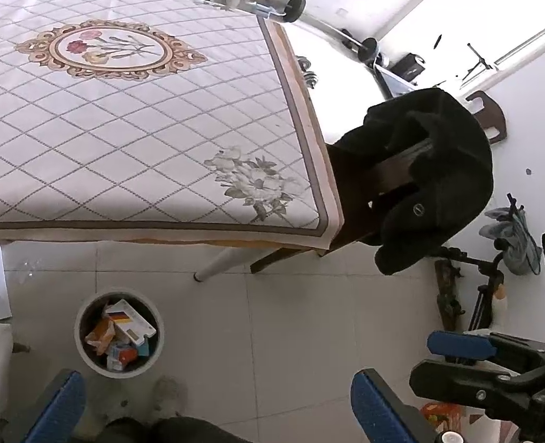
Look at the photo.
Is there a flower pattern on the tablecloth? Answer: Yes, the tablecloth has flowers on it.
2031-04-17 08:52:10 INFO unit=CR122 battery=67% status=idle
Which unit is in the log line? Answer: CR122
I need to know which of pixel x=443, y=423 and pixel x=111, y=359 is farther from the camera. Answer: pixel x=443, y=423
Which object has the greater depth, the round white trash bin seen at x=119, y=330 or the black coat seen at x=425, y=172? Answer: black coat
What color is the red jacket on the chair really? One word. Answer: Black
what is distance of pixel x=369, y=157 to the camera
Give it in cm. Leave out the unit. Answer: 124.6
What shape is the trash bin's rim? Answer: The bin's rim is round.
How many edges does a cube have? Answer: 12 edges
